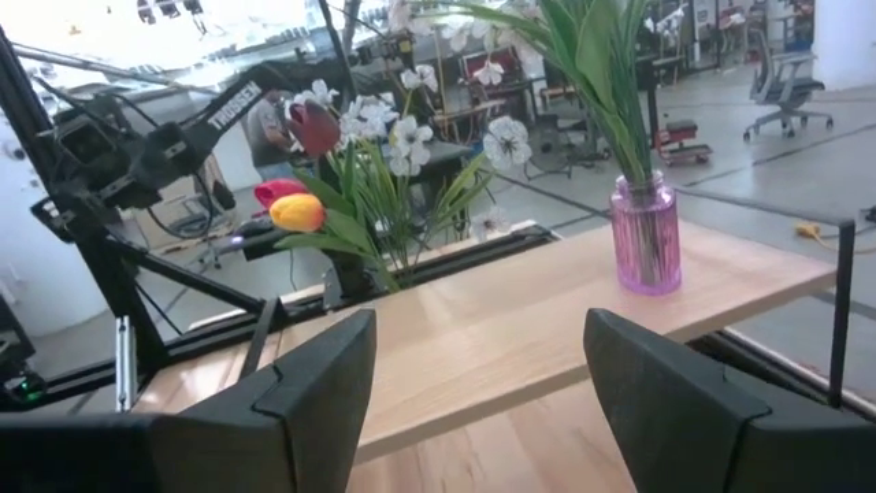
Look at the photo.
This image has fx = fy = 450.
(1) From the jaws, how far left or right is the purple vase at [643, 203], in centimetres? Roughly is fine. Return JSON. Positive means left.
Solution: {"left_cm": -13}
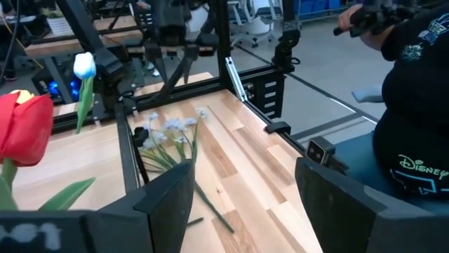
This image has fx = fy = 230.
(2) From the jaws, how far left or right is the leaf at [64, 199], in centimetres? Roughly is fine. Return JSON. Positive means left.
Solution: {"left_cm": 12}
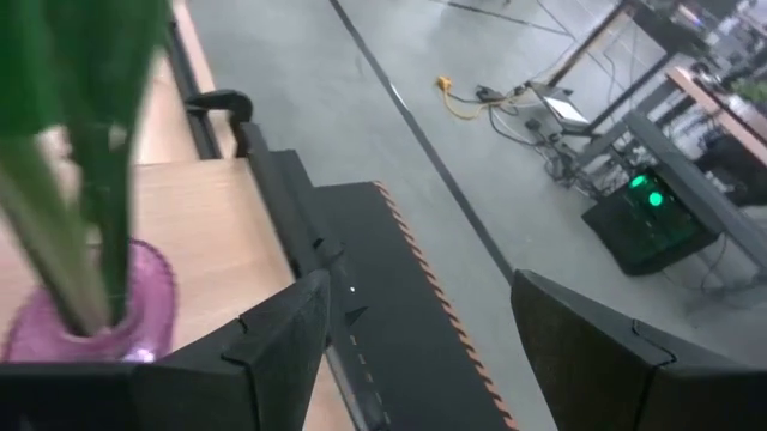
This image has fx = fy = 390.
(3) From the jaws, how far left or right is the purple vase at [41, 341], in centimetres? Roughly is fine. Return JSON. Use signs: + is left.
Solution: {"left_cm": 11}
